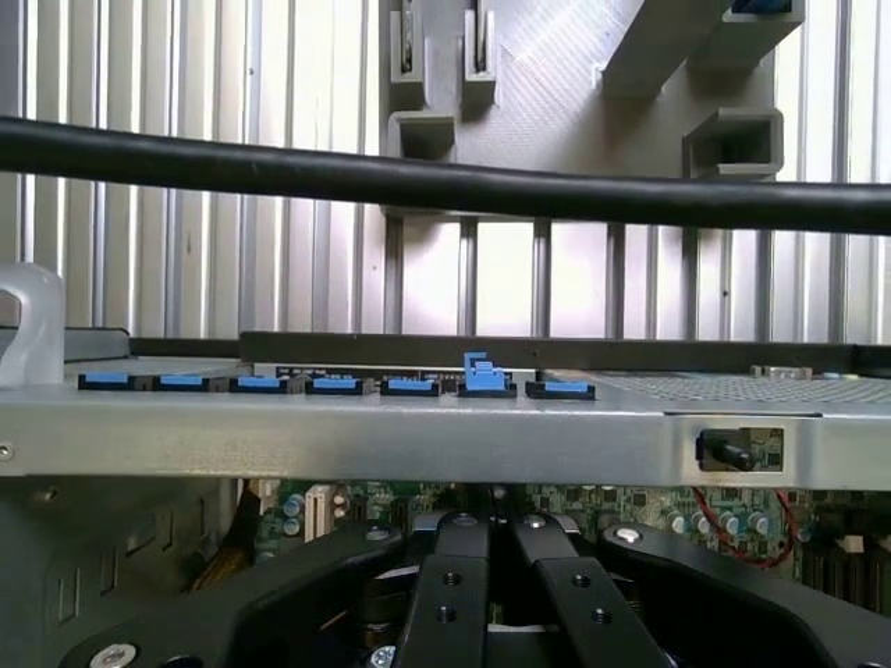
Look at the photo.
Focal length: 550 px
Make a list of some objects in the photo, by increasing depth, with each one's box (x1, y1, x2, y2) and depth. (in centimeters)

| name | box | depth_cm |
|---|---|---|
| black connector | [696, 430, 756, 472] | 12.1 |
| black connector | [78, 372, 153, 391] | 14.2 |
| black connector | [152, 374, 228, 392] | 14.2 |
| black connector | [525, 381, 596, 401] | 14.2 |
| black connector | [228, 376, 308, 394] | 14.2 |
| black connector | [380, 379, 441, 397] | 14.3 |
| blue plastic clip | [544, 381, 589, 394] | 14.3 |
| blue plastic clip | [388, 379, 433, 392] | 14.4 |
| black connector | [305, 377, 373, 395] | 14.4 |
| blue plastic clip | [82, 372, 129, 384] | 14.4 |
| blue plastic clip | [312, 377, 359, 390] | 14.5 |
| white plastic handle | [0, 263, 65, 387] | 15.1 |
| blue plastic clip | [464, 352, 507, 391] | 15.4 |
| green circuit board | [255, 480, 873, 579] | 27.1 |
| black connector | [390, 497, 409, 533] | 27.2 |

